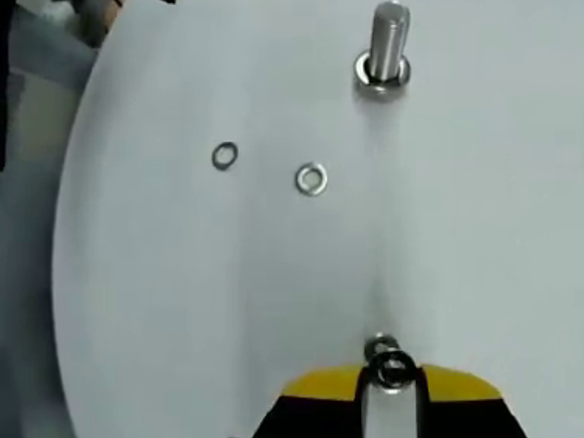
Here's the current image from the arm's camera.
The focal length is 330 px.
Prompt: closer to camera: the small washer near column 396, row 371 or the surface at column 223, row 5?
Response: the small washer near column 396, row 371

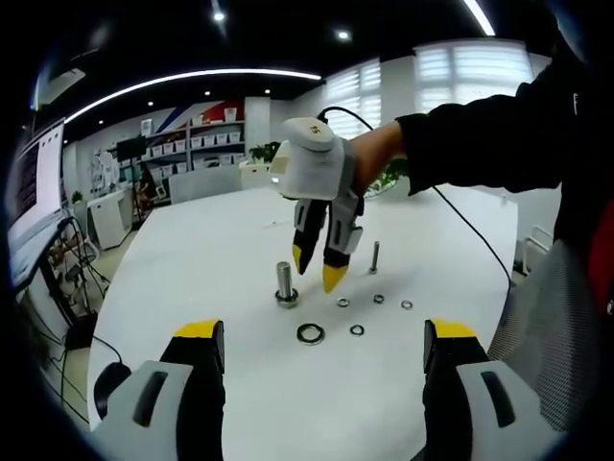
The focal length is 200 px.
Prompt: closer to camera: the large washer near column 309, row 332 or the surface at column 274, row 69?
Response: the large washer near column 309, row 332

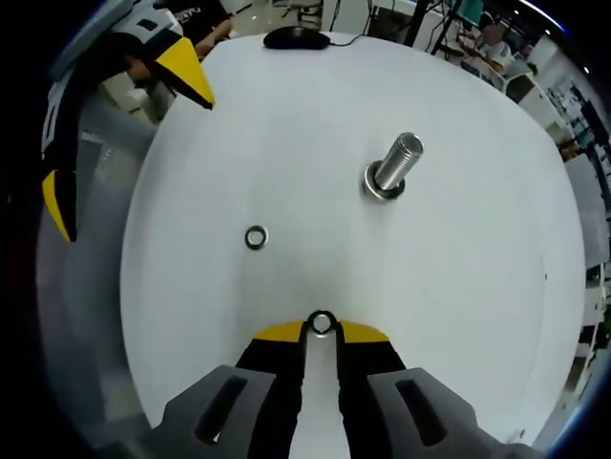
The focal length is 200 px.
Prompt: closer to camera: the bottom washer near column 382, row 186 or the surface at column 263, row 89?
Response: the bottom washer near column 382, row 186

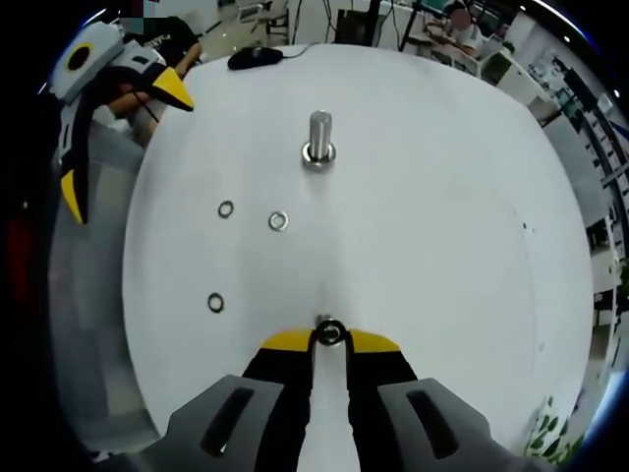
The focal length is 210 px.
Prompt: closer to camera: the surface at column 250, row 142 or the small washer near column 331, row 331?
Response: the small washer near column 331, row 331

